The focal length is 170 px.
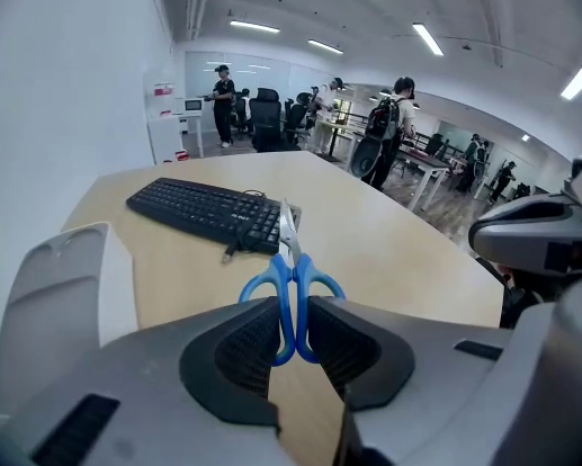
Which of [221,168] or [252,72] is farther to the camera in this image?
[252,72]

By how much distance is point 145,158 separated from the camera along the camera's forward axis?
106.9cm

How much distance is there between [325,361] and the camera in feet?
0.276

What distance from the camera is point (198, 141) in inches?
95.07

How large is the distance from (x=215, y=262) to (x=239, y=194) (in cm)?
19.1

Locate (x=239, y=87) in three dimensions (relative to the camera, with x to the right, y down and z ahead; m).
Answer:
(-1.424, -3.917, 3.546)

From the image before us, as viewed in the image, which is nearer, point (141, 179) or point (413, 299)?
point (413, 299)

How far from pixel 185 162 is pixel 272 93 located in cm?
193.5

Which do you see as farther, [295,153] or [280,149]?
[280,149]

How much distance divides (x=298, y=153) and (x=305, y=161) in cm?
12.8

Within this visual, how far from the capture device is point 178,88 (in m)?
2.823

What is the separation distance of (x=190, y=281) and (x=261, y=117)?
222.1cm

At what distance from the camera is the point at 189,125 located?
3699 millimetres

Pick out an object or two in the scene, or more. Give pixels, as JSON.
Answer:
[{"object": "scissors", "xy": [291, 287]}]

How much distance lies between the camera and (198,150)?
2818 mm

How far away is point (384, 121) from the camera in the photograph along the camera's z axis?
1.385m

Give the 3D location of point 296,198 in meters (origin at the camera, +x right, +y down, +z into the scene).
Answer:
(0.016, -0.095, 0.466)

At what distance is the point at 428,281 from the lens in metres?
0.293
